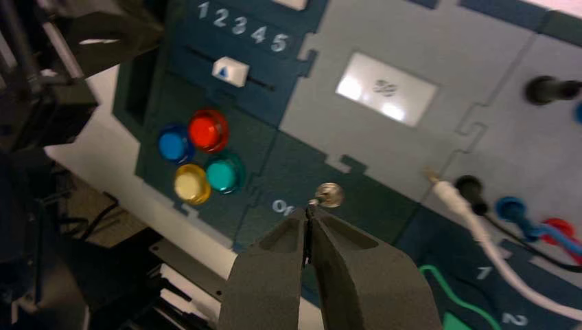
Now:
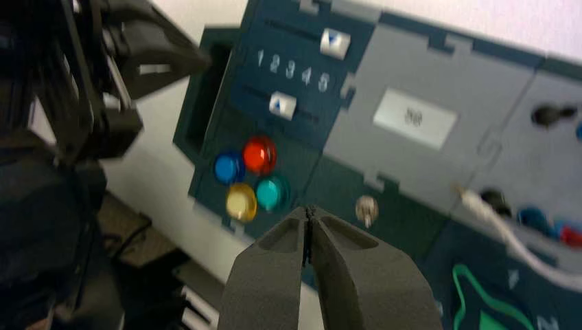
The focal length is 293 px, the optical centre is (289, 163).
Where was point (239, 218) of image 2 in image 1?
[191, 201]
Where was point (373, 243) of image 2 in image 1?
on the gripper
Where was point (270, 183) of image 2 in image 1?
[223, 163]
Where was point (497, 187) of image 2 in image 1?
[476, 175]
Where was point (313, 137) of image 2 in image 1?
[269, 110]
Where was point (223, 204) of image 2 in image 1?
[172, 186]
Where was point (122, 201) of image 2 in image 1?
[77, 175]
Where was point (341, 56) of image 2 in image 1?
[298, 5]
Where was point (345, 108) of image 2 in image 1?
[305, 77]
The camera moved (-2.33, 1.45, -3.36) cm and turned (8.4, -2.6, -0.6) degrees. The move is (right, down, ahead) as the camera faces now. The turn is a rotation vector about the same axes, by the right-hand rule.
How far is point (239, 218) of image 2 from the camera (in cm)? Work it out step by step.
Match in image 1: (191, 201)
Lens distortion: small
Corrected for the turn = (191, 201) rotated by (-8.4, 2.6, 0.6) degrees = (202, 244)
Disparity in x = 202 - 239 = -37 px
Pixels from centre = 202 - 289 = -87 px
Depth = (focal length * move right - pixels from centre * move ahead) / disparity = (293 * (-2.33) - (-87) * (-3.36)) / (-37) = (-682.69 - 292.32) / (-37) = -975.01 / (-37) = 26.4 cm
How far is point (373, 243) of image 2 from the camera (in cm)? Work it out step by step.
Match in image 1: it moves with the camera, so can't triangulate
Depth: about 9.1 cm
